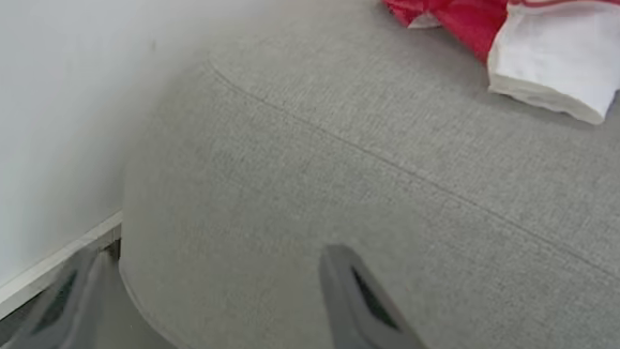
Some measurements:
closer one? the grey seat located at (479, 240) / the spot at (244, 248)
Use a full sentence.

Of the grey seat located at (479, 240) and the spot at (244, 248), the lower depth value goes to the grey seat located at (479, 240).

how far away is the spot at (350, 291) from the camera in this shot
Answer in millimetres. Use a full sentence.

The spot at (350, 291) is at a depth of 95 mm.

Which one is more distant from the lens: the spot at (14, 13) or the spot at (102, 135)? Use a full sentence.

Depth comparison of the spot at (14, 13) and the spot at (102, 135): the farther is the spot at (102, 135).

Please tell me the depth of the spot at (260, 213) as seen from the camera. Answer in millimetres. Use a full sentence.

The depth of the spot at (260, 213) is 318 mm.

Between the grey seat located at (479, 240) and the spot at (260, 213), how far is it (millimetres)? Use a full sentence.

In the real scene, the spot at (260, 213) and the grey seat located at (479, 240) are separated by 119 mm, point to point.

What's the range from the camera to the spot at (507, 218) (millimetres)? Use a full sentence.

The range from the camera to the spot at (507, 218) is 286 mm.

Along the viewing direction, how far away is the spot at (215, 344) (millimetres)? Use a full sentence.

The estimated depth of the spot at (215, 344) from the camera is 376 mm.

